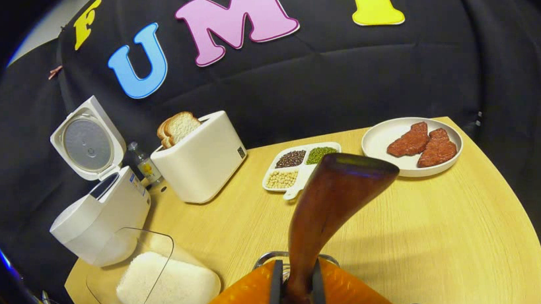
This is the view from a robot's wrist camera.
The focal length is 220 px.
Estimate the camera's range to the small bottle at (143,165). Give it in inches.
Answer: roughly 26.3 in
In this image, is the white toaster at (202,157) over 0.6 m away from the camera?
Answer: no
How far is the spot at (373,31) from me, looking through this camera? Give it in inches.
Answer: roughly 17.7 in
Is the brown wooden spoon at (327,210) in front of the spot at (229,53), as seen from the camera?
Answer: yes
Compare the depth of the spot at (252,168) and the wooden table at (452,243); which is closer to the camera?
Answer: the wooden table at (452,243)
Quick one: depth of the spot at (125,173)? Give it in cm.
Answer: roughly 47.0 cm
